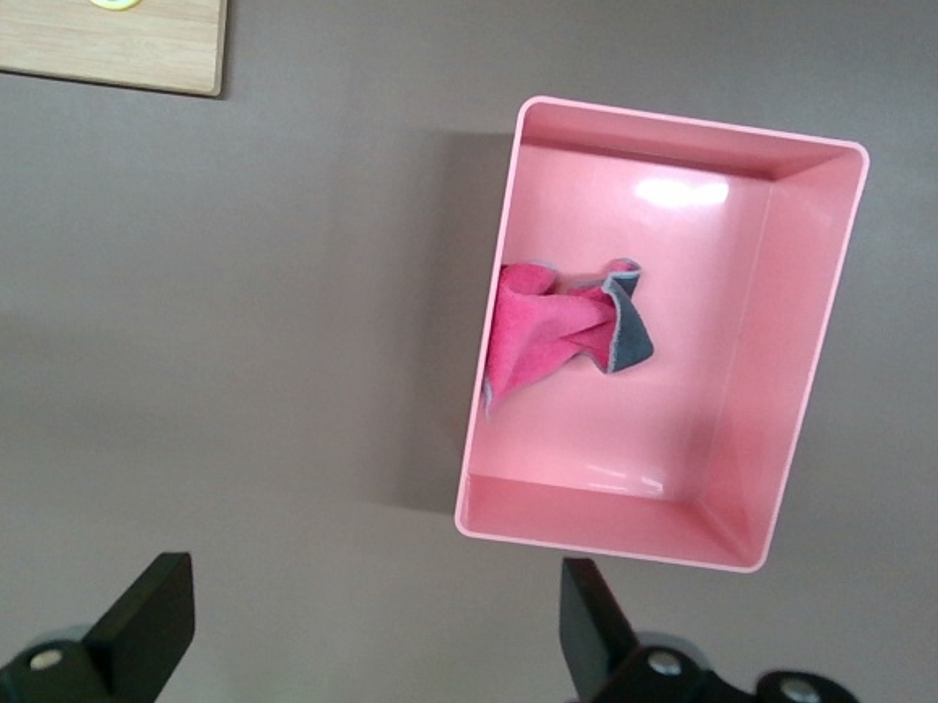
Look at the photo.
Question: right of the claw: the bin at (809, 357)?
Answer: yes

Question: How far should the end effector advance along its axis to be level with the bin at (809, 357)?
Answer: 29.0 centimetres

